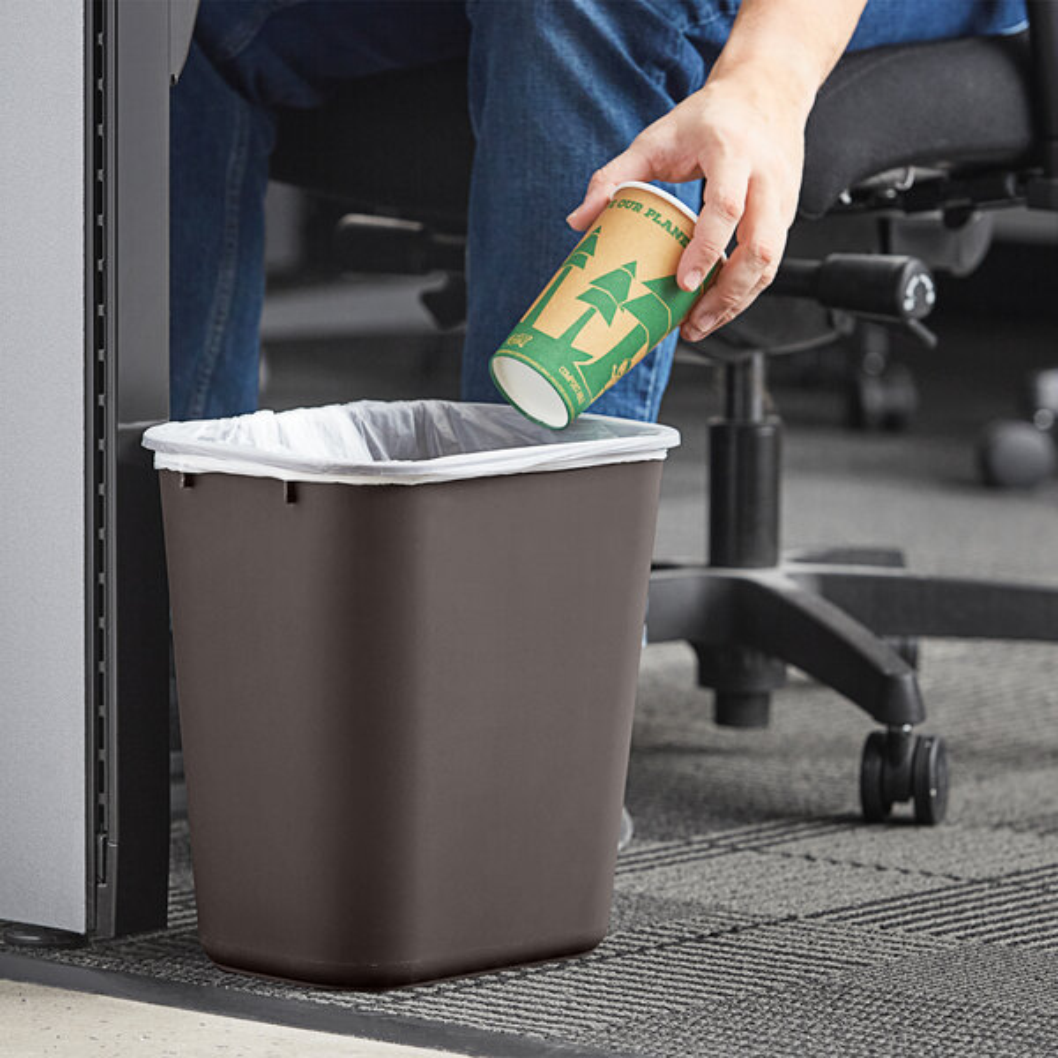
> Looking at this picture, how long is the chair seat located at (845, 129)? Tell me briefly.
Maybe 0.50 meters.
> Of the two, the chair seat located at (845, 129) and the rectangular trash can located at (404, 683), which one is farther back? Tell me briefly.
The chair seat.
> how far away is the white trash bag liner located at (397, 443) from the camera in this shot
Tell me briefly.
Depth: 1.71 meters.
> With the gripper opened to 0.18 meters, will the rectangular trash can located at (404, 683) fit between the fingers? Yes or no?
no
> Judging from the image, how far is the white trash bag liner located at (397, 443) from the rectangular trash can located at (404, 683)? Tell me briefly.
About 0.23 meters.
